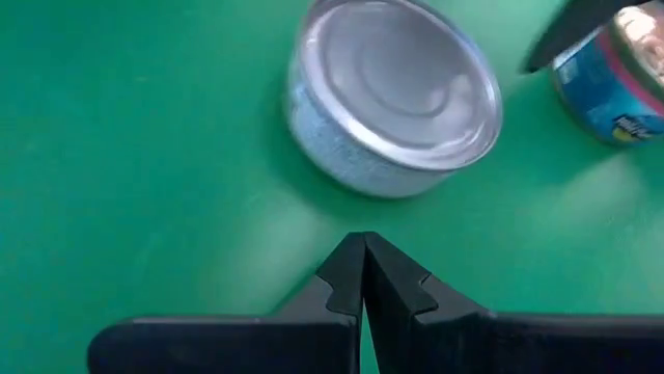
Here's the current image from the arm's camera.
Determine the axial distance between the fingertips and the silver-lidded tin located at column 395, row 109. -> 1.8 centimetres
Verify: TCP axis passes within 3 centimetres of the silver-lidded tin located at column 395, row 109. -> nope
